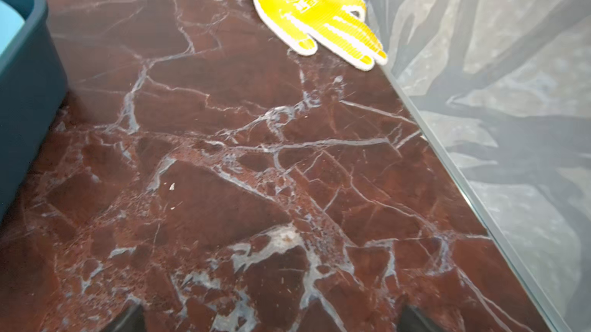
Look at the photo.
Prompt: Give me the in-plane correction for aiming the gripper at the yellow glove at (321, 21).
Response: 0.060 metres right; 0.097 metres up

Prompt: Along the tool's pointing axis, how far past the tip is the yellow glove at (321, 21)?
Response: about 0.308 metres

